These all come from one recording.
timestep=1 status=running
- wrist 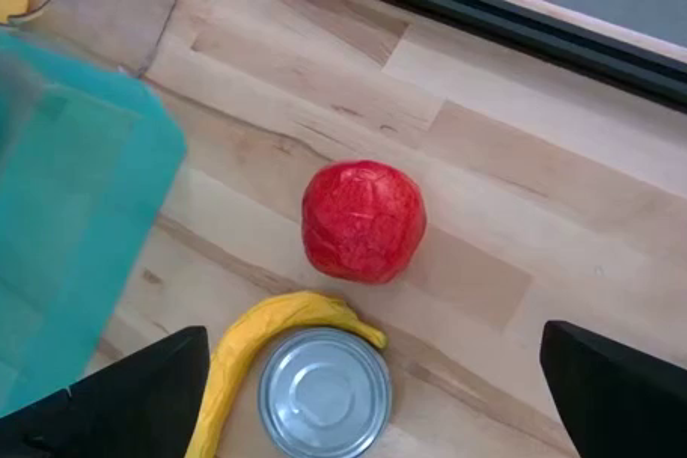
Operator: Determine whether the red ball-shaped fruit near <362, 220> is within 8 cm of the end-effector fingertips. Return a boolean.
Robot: false
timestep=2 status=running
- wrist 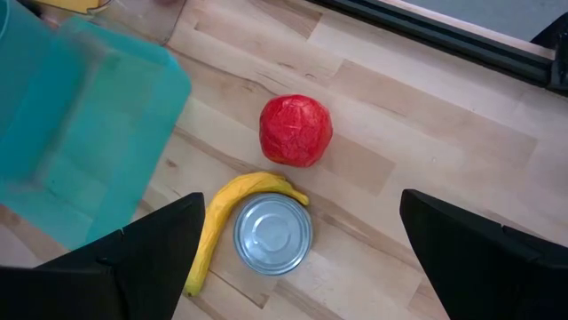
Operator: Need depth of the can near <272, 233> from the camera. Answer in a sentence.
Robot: The depth of the can near <272, 233> is 31.1 cm.
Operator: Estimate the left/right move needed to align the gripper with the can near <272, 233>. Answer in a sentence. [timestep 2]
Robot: The lateral offset of the can near <272, 233> from the gripper fingertips is 2.0 cm left.
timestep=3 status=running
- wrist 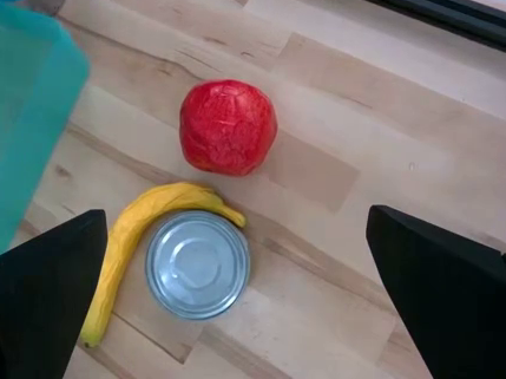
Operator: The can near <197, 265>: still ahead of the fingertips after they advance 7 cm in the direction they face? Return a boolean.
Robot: true
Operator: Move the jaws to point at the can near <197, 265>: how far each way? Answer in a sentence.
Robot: Relative to where the gripper currently aims, the can near <197, 265> lies 2.0 cm left and 12.7 cm down.
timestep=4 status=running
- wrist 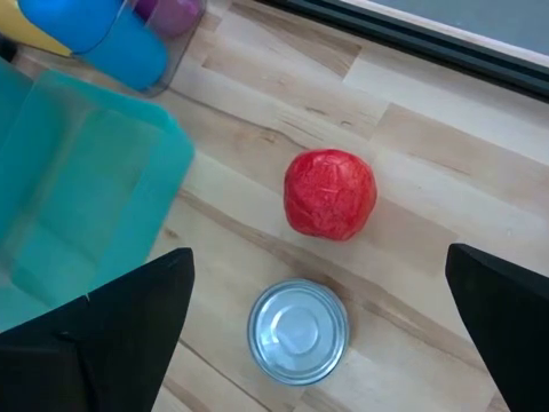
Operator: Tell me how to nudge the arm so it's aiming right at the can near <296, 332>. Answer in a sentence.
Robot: In the plane perpendicular to the gripper's axis, the tool must move to align with the can near <296, 332> by 0.8 cm left and 15.1 cm down.
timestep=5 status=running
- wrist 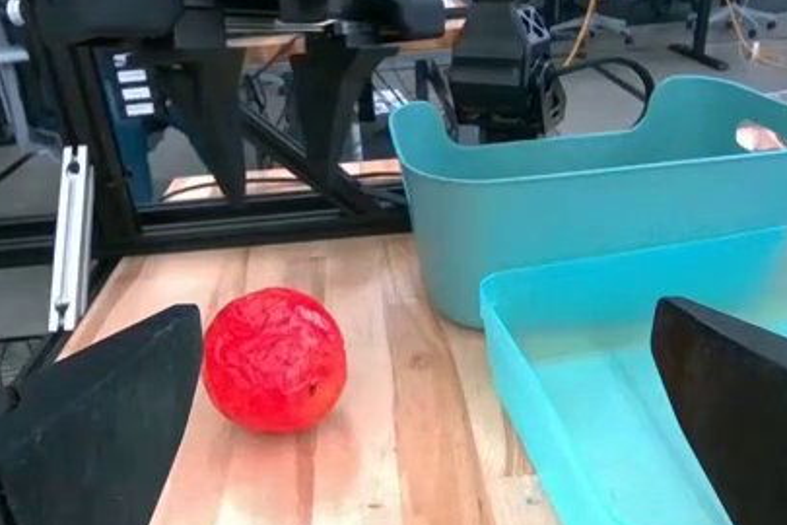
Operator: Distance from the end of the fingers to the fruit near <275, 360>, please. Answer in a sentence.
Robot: The Euclidean distance from the gripper fingertips to the fruit near <275, 360> is 22.9 cm.
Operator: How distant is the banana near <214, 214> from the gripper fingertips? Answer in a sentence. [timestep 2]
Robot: The gap from the gripper tips to the banana near <214, 214> is around 23.4 cm.
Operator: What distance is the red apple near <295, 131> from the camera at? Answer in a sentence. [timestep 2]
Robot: The depth of the red apple near <295, 131> is 27.6 cm.
